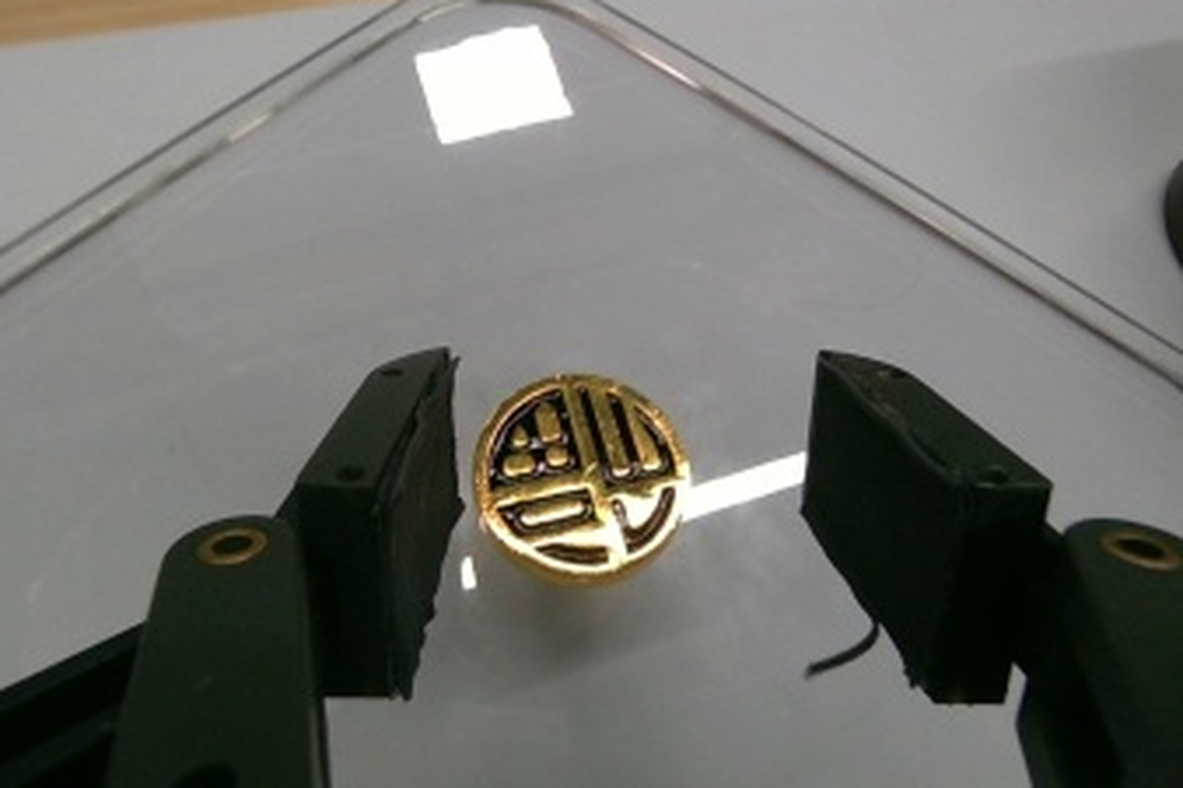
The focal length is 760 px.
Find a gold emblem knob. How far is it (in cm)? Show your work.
Pixel: (586, 474)
Edges: (582, 376), (582, 579)
Span in pixels = 579 - 376 = 203 px
Actual span: about 3.0 cm
Distance from the camera = focal length * actual span / span in pixels = 760 * 3.0 / 203 = 11.2 cm
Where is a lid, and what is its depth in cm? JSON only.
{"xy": [806, 211], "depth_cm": 18.9}
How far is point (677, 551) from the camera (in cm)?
14.4
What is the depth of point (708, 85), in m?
0.206
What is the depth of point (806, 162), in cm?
19.7
